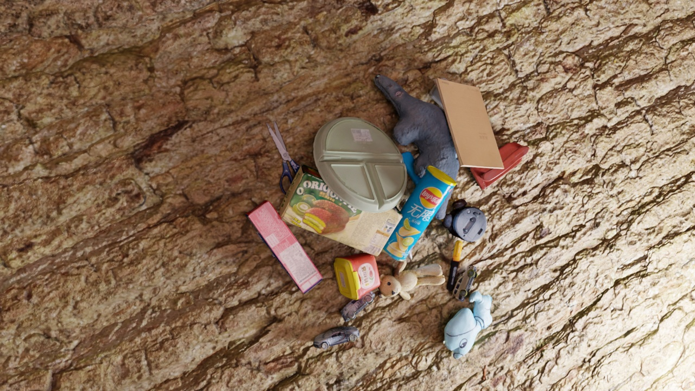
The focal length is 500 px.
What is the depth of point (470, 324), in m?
1.165
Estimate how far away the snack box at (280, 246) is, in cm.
105.7
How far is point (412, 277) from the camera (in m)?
1.103
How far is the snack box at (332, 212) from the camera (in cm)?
105.6
